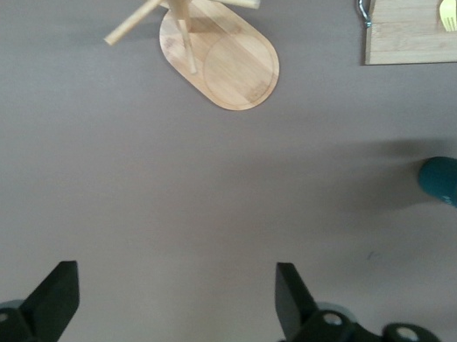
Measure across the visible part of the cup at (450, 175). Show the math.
Real size ≈ 7.8 cm
Edge pixels: (445, 202), (454, 158)
Apparent size = sqrt((454 - 445)^2 + (202 - 158)^2) = 45 px
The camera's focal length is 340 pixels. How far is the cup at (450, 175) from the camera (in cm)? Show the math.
Distance from the camera = focal length * real size / apparent size = 340 * 7.8 / 45 = 58.9 cm
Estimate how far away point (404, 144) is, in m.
0.613
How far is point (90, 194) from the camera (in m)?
0.628
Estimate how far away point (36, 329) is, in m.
0.115
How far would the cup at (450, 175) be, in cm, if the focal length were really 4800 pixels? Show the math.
Distance from the camera = focal length * real size / apparent size = 4800 * 7.8 / 45 = 832.0 cm
